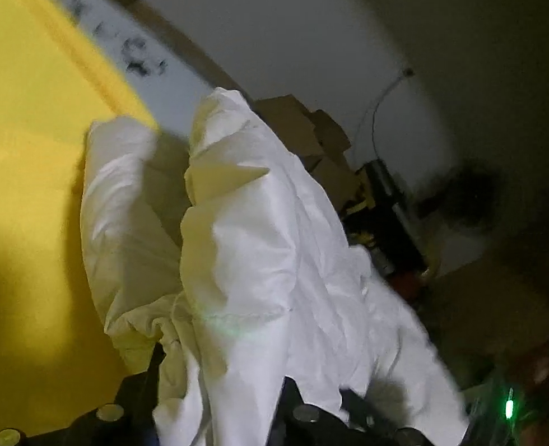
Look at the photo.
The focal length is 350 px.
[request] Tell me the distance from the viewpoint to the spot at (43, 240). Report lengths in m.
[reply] ~0.172 metres
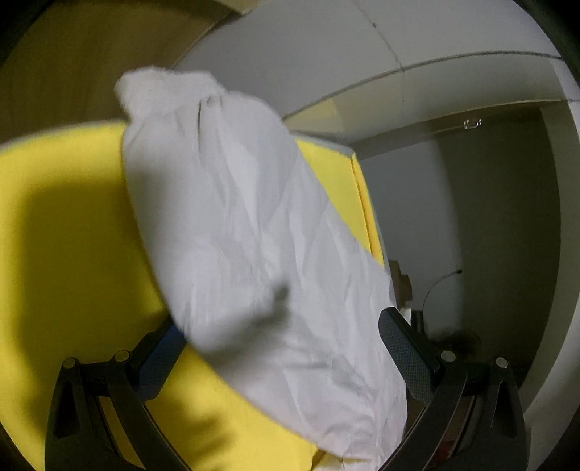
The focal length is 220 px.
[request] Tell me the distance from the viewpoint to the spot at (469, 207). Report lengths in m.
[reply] ~1.292 metres
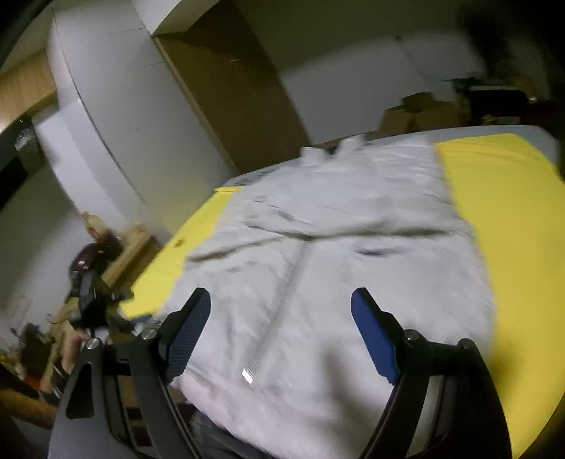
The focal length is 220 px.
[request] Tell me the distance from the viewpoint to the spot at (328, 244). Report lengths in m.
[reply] ~0.324 metres
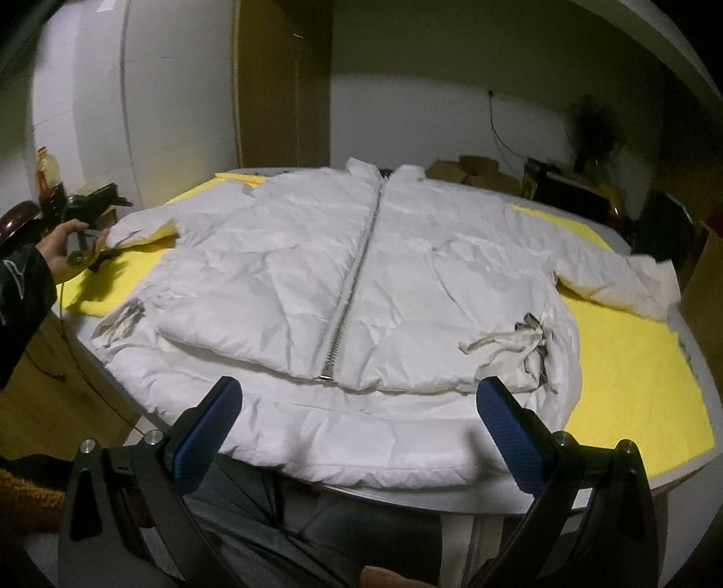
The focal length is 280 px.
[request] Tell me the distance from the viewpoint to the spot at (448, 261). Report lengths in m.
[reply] ~0.306 metres
